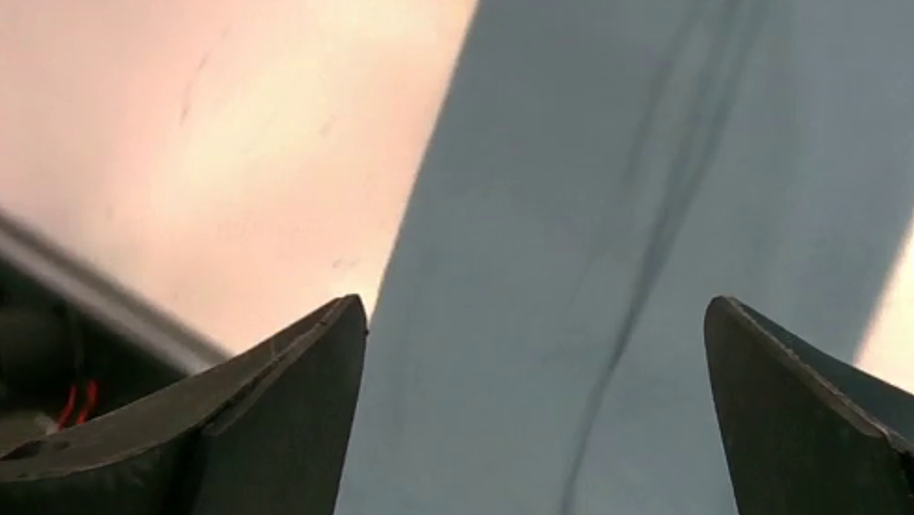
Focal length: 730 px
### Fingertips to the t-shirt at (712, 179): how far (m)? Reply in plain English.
0.247 m in a straight line.

